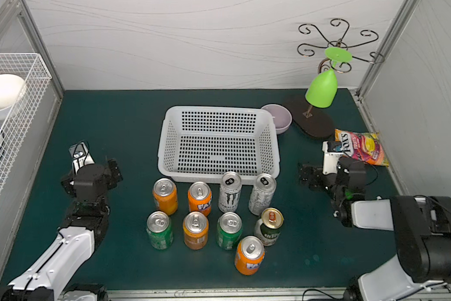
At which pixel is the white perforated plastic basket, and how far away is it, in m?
(193, 137), 1.102 m
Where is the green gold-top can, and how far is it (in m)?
(267, 227), 0.788 m
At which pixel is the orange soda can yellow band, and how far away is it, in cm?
(166, 194), 84.5 cm
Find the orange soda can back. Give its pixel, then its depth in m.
(196, 224), 0.788 m
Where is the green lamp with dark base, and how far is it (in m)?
(317, 121), 1.140 m
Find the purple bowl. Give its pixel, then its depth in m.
(282, 116), 1.121 m
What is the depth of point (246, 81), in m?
1.249
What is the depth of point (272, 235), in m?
0.804
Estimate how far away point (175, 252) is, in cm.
87.2
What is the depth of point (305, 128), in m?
1.121
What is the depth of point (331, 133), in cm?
110.8
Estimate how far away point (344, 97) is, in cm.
124.9
